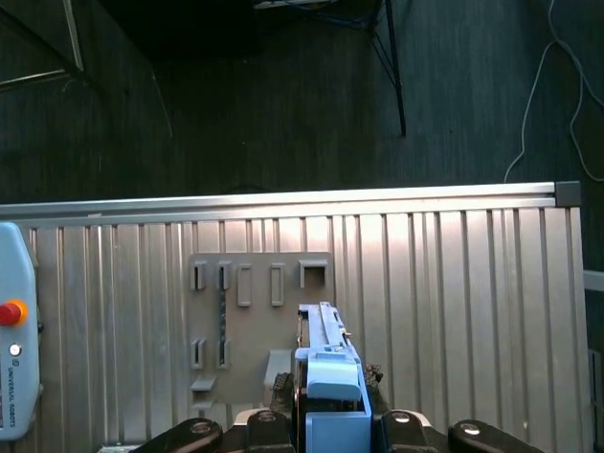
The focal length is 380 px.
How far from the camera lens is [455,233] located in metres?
0.56

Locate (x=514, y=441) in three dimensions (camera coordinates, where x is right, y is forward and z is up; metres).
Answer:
(0.057, 0.099, -0.057)

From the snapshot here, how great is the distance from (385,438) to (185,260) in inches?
19.21

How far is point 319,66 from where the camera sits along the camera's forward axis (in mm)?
1386

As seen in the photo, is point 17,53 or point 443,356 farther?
point 17,53

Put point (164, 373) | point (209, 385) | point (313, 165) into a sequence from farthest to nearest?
point (313, 165), point (164, 373), point (209, 385)

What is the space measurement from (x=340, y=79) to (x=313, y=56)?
0.420 ft

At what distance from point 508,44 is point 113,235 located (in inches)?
59.69

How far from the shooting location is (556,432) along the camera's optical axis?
552 millimetres

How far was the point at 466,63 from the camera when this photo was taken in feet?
4.57

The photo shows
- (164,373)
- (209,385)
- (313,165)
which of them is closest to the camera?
(209,385)

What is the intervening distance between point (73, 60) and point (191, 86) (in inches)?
17.30

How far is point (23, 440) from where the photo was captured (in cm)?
54.2

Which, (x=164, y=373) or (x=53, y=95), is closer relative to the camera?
(x=164, y=373)

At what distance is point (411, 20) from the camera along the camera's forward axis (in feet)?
4.59

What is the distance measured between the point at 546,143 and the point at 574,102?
191 mm

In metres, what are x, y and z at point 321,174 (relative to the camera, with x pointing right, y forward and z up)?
(0.069, 1.367, 0.186)

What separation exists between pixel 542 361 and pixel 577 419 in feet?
0.33

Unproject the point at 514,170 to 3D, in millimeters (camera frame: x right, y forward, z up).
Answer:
(781, 1383, 204)

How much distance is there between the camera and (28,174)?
4.505 feet

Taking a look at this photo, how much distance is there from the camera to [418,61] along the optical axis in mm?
1391

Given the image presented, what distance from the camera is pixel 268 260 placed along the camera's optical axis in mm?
543

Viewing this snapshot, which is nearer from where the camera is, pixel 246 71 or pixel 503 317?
pixel 503 317
